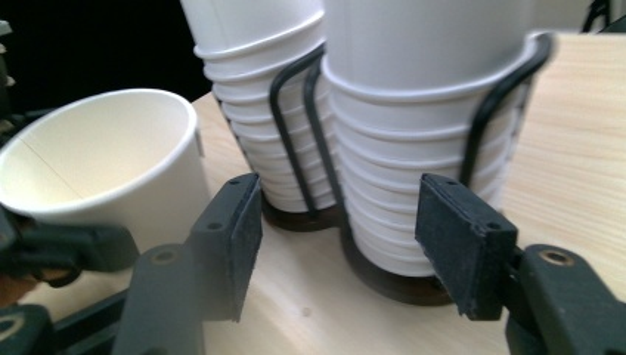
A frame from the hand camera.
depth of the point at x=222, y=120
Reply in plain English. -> Looking through the camera, the point at x=222, y=120 is about 440mm away.
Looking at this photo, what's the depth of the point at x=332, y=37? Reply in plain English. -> The range from the camera to the point at x=332, y=37 is 128mm.
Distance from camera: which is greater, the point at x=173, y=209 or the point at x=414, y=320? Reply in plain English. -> Ranking the point at x=173, y=209 and the point at x=414, y=320 by depth, the farther comes out as the point at x=414, y=320.
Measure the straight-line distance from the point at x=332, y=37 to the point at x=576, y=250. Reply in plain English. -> The point at x=332, y=37 and the point at x=576, y=250 sit about 188mm from each other.
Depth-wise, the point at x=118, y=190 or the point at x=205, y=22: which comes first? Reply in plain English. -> The point at x=118, y=190 and the point at x=205, y=22 differ in depth, and the closer of them is the point at x=118, y=190.
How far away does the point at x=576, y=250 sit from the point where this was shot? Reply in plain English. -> The range from the camera to the point at x=576, y=250 is 189mm.
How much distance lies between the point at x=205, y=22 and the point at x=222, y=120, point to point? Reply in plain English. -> The 3D distance between the point at x=205, y=22 and the point at x=222, y=120 comes to 281mm.
